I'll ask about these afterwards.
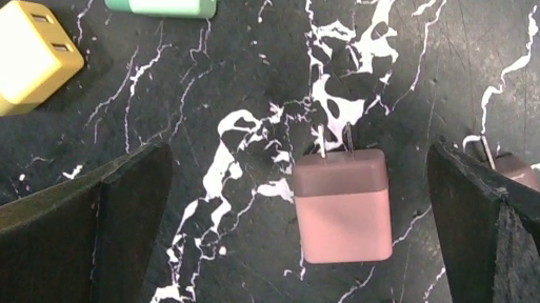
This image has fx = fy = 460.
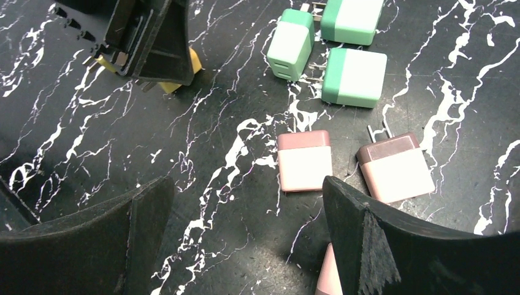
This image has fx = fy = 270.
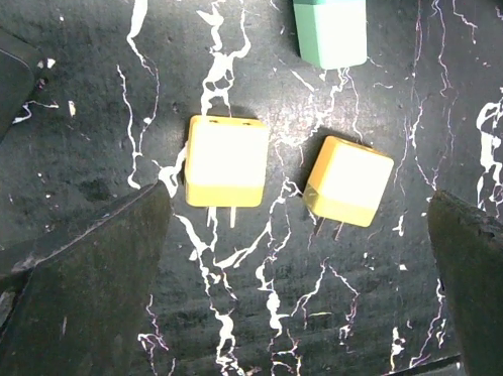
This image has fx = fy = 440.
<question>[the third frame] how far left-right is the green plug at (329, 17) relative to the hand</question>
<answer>0.015 m to the right.</answer>
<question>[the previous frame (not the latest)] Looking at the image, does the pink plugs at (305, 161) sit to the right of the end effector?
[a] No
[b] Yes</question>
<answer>b</answer>
